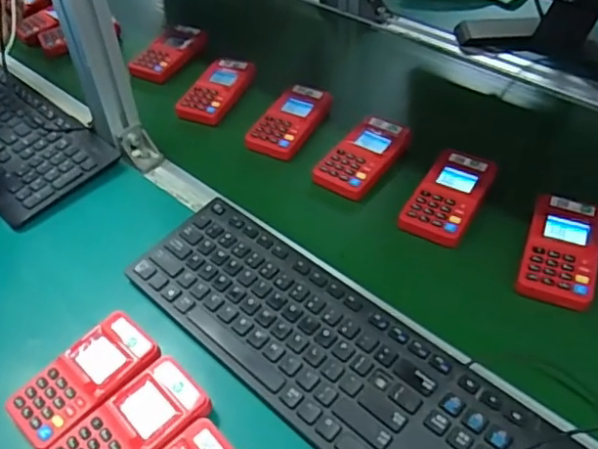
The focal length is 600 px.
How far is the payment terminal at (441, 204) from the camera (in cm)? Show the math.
Opposite edges: (470, 155), (423, 239)
Real span ≈ 10.2 cm
Span in pixels = √((470 - 423)² + (239 - 155)²) = 96 px
Distance = focal length · real span / span in pixels = 600 · 10.2 / 96 = 63.8 cm
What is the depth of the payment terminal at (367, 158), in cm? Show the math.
Opposite edges: (391, 121), (331, 191)
Real span ≈ 10.3 cm
Span in pixels = √((391 - 331)² + (191 - 121)²) = 92 px
Distance = focal length · real span / span in pixels = 600 · 10.3 / 92 = 67.2 cm
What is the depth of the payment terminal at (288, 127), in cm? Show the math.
Opposite edges: (316, 89), (262, 154)
Real span ≈ 10.5 cm
Span in pixels = √((316 - 262)² + (154 - 89)²) = 85 px
Distance = focal length · real span / span in pixels = 600 · 10.5 / 85 = 74.1 cm
